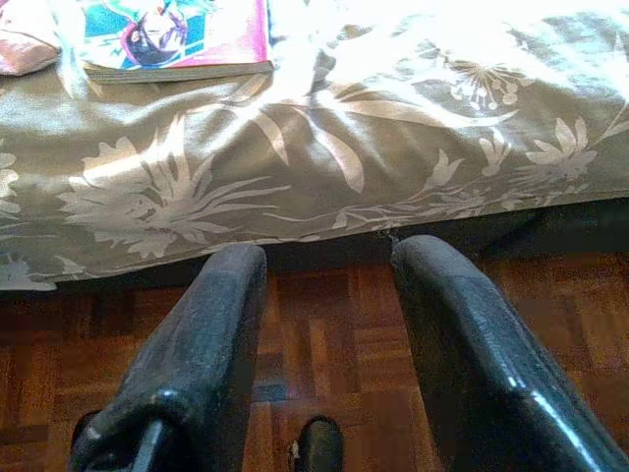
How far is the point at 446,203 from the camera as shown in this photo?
17.75 inches

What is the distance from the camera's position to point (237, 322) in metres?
0.066

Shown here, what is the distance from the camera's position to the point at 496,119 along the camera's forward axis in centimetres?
37.0

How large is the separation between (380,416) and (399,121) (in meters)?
0.579

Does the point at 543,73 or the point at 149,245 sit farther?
the point at 149,245

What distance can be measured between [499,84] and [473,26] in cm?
5.9

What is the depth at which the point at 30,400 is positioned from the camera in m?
0.743

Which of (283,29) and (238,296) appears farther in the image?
(283,29)

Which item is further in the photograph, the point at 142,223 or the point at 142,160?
the point at 142,223

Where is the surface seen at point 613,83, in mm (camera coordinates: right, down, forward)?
(285, -140, 368)

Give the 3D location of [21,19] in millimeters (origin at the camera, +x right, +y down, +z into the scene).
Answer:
(-226, -166, 306)

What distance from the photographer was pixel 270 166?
359 mm

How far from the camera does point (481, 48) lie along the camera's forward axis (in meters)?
0.357

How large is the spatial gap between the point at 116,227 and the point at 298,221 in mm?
187

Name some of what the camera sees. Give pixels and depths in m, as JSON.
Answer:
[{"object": "magazine", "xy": [178, 40], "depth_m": 0.328}]

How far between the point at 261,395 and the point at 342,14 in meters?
0.633

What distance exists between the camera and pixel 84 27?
1.060 feet

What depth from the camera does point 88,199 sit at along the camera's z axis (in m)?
0.355
